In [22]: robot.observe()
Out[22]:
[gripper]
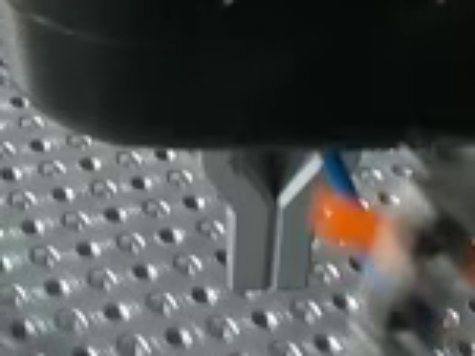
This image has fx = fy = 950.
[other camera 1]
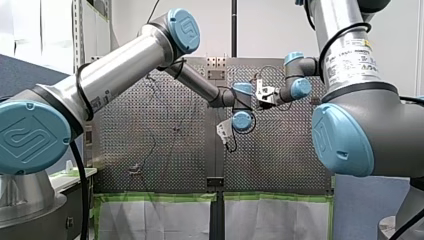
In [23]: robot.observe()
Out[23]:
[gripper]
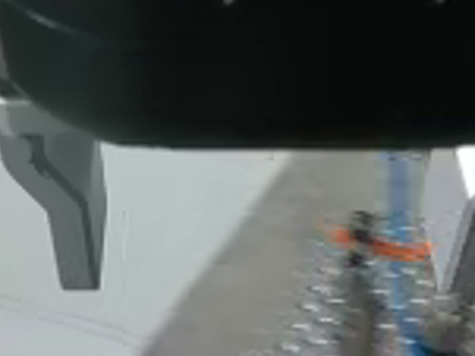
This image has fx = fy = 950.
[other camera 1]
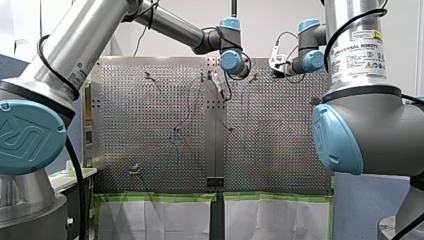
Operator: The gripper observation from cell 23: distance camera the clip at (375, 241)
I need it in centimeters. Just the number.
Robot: 22.8
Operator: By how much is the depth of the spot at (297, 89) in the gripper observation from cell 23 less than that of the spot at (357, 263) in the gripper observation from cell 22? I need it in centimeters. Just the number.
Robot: 22.6
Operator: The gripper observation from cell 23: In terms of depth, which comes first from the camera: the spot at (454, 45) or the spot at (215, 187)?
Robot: spot at (454, 45)
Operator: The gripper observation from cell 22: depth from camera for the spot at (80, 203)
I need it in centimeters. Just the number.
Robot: 31.7
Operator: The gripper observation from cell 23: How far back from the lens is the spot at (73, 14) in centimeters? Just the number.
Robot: 8.4
